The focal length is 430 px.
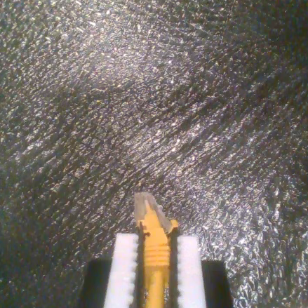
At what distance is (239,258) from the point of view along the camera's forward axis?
0.348 meters

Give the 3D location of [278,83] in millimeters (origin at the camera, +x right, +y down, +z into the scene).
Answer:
(103, -58, 354)

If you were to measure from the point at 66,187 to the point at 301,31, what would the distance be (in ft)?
0.762

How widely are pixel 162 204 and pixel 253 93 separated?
119mm

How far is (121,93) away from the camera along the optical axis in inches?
13.73

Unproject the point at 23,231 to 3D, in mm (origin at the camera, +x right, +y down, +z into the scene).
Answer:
(-103, 62, 342)

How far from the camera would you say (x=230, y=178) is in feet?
1.147

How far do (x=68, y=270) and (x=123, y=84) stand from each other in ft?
0.510

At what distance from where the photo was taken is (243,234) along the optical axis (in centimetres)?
34.8

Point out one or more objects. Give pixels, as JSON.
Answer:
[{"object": "yellow-orange cable", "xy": [155, 264]}]

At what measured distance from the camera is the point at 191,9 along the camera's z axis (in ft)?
1.149

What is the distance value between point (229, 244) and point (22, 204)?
0.554ft

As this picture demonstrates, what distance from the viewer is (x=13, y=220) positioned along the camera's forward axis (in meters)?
0.341

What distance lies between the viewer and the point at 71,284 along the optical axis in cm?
34.2

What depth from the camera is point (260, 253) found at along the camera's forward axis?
348 millimetres
